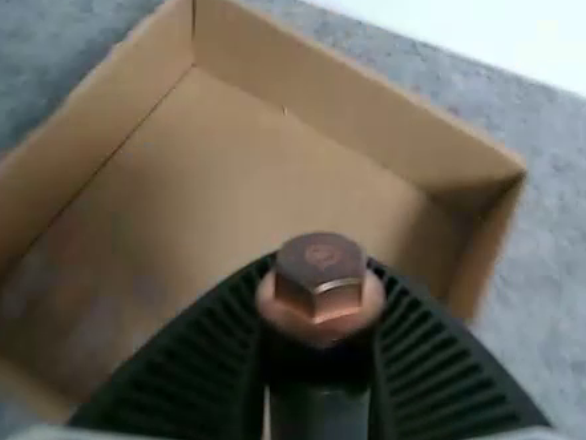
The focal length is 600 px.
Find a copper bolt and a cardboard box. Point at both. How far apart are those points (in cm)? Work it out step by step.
Copper bolt: pixel (320, 294), depth ≈ 9.4 cm
Cardboard box: pixel (222, 137), depth ≈ 26.0 cm
Offset across the image ≈ 6.1 cm
Depth offset = 26.0 - 9.4 = 16.6 cm
Distance = √(offset across the image² + depth offset²) = √(6.1² + 16.6²) = 17.7 cm
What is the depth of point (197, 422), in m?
0.077
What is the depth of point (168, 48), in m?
0.244
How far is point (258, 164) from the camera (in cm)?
25.7
